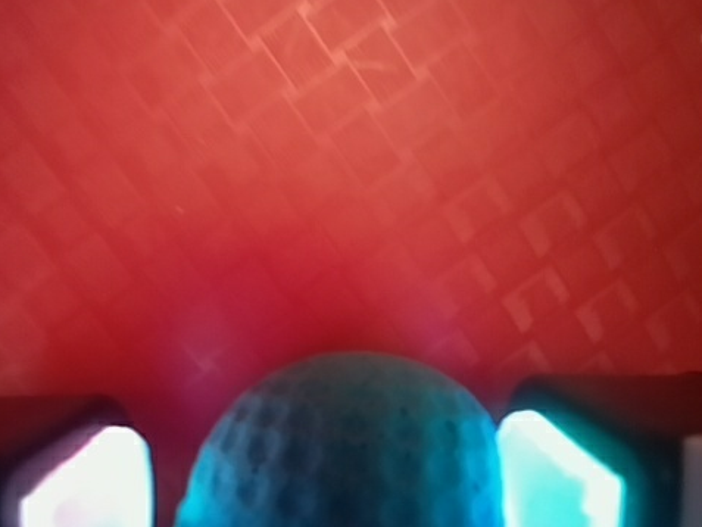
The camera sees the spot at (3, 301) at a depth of 3 in.
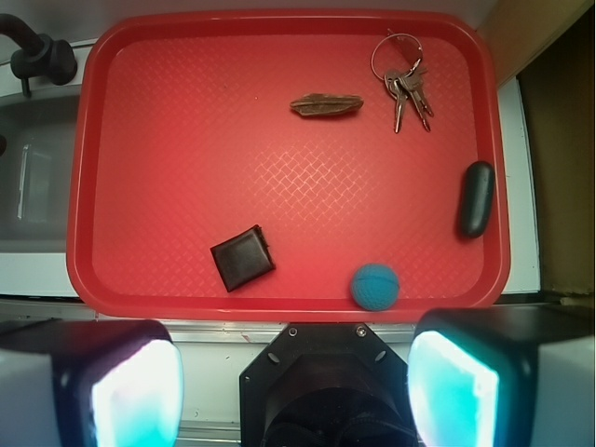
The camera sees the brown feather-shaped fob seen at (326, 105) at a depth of 12 in.
